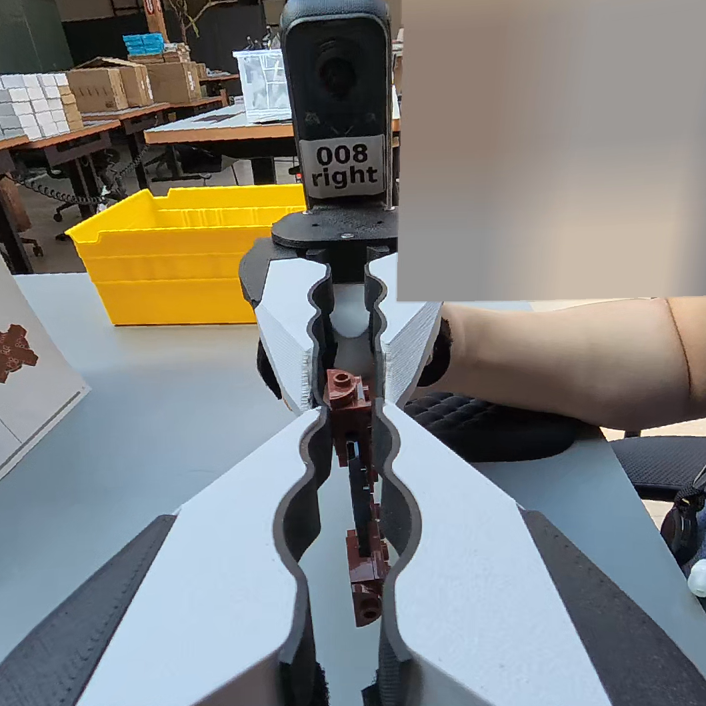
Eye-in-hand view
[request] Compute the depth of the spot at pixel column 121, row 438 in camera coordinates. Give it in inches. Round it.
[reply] 16 inches
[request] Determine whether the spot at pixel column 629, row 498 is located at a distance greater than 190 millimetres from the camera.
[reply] Yes
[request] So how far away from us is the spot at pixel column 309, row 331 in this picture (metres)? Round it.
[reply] 0.19 metres
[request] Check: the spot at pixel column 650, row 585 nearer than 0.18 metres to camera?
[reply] No
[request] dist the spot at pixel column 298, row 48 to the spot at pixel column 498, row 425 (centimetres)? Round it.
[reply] 25 centimetres
